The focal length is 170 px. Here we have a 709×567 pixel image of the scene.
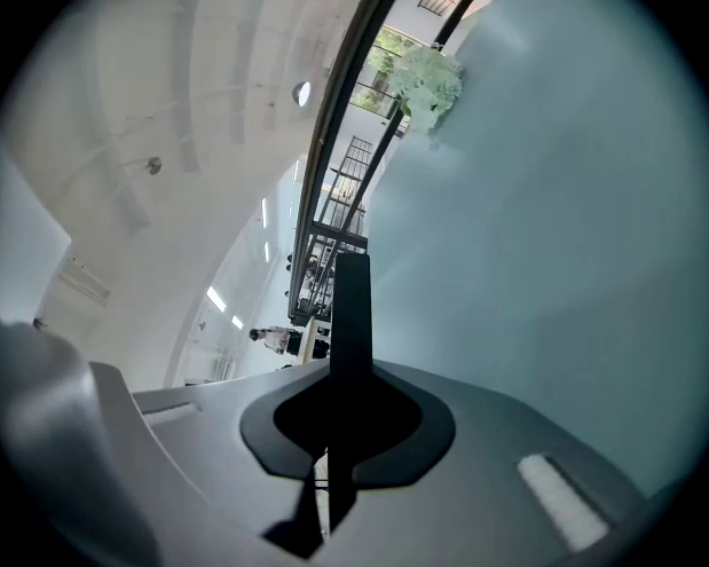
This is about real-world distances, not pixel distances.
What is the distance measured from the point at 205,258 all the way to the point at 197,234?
419 mm

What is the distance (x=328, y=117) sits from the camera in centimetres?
39.3

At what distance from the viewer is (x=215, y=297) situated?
3.168 metres

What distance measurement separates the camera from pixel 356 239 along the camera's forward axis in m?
0.882

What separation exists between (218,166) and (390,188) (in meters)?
3.746

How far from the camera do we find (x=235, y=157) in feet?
8.381

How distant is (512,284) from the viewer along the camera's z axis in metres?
0.086

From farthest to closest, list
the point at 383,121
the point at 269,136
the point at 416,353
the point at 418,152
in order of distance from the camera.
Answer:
the point at 383,121 → the point at 269,136 → the point at 418,152 → the point at 416,353

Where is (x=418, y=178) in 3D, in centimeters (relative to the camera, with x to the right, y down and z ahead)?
(10.3, -16.8, 23.8)

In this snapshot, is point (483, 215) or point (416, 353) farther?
point (416, 353)

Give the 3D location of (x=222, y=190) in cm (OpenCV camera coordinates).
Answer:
(-222.8, -152.8, 224.8)

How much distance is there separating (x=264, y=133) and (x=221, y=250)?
11.087 ft

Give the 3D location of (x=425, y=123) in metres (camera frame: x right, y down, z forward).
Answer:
(0.112, -0.250, 0.195)

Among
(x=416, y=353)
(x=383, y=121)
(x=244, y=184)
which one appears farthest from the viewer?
(x=383, y=121)

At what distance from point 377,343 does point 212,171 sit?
381.8 centimetres

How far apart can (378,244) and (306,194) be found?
18.95 inches

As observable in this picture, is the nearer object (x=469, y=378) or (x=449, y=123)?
(x=469, y=378)

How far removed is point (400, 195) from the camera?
297mm

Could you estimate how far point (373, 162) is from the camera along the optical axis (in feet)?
1.750

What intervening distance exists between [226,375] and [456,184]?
6309 millimetres

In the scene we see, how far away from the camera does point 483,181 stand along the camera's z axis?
11.6cm

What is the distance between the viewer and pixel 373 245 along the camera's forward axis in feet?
1.246

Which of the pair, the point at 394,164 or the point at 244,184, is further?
the point at 244,184
